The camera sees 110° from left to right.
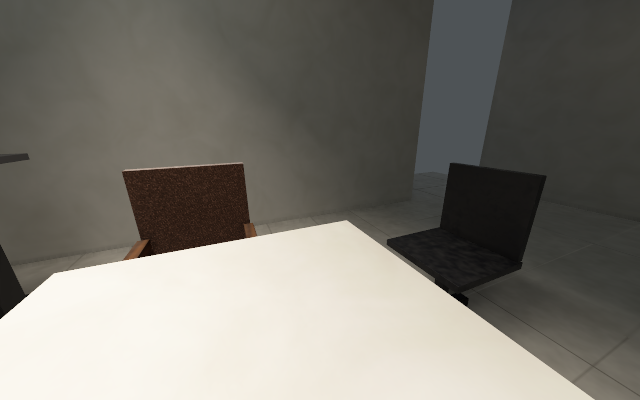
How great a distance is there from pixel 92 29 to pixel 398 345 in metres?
2.997

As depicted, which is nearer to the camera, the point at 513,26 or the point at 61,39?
the point at 61,39

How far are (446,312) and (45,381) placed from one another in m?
0.768

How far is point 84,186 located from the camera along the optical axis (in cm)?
211.3

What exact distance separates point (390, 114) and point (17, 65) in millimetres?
3638

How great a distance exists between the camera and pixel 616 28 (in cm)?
278.5

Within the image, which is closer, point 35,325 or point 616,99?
point 35,325

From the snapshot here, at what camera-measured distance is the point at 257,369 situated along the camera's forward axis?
0.398 m

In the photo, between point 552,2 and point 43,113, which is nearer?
point 43,113

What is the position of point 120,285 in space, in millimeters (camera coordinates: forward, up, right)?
(620, -235, -548)

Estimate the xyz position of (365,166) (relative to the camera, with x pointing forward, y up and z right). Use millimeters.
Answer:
(3247, 482, 655)

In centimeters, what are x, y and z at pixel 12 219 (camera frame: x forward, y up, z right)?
(198.7, -17.2, -270.9)

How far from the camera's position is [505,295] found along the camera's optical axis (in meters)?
1.624

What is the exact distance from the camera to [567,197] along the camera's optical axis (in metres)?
3.384

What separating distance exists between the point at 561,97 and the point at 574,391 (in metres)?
4.669

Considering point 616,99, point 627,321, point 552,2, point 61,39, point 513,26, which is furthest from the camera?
point 513,26

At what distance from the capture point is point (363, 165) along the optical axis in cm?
322.9

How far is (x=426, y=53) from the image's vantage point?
3123 mm

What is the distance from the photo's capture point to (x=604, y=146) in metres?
2.992

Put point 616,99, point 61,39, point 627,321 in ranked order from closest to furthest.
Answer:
point 627,321
point 61,39
point 616,99

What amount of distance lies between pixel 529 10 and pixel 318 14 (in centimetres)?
355.8

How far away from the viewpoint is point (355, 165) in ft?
10.427

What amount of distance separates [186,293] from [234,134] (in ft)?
7.235
